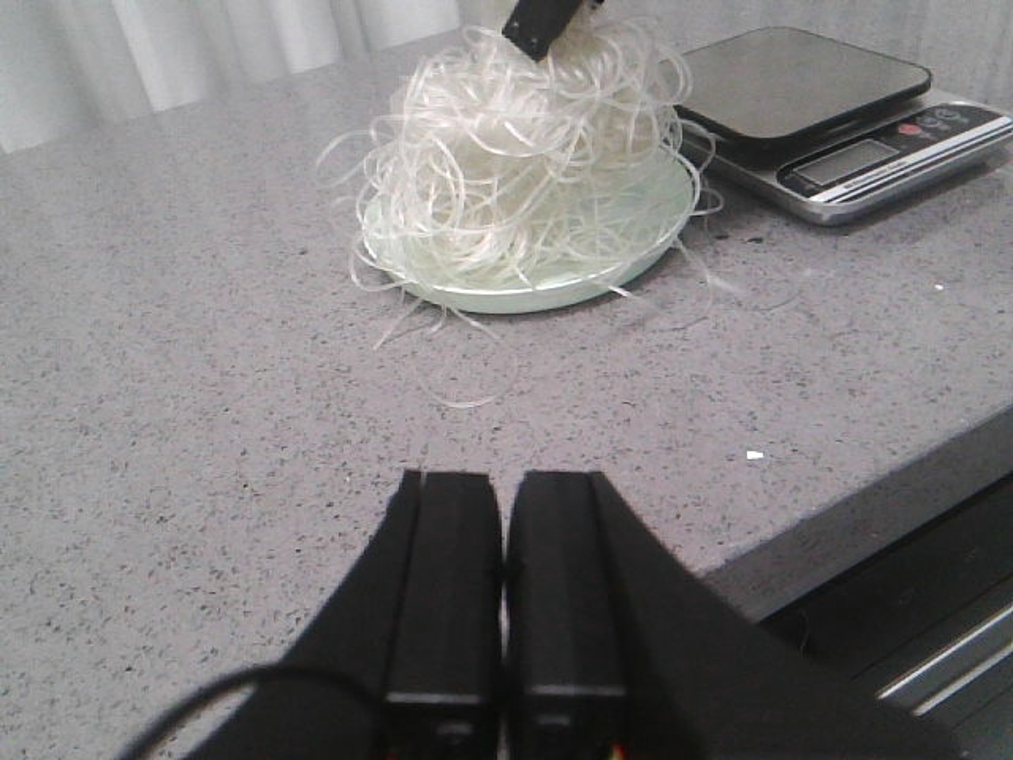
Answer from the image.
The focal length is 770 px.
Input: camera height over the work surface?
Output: 8.9 inches
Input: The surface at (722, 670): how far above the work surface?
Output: 6.3 inches
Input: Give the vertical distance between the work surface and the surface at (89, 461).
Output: 0.0 inches
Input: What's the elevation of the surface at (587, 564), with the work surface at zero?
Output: 5.8 inches
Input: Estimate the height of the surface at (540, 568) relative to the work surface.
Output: 5.9 inches
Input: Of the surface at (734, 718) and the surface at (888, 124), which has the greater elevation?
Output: the surface at (734, 718)
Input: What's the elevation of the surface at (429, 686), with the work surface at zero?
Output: 6.2 inches
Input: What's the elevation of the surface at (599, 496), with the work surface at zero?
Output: 5.7 inches
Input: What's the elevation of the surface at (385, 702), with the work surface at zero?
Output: 6.2 inches
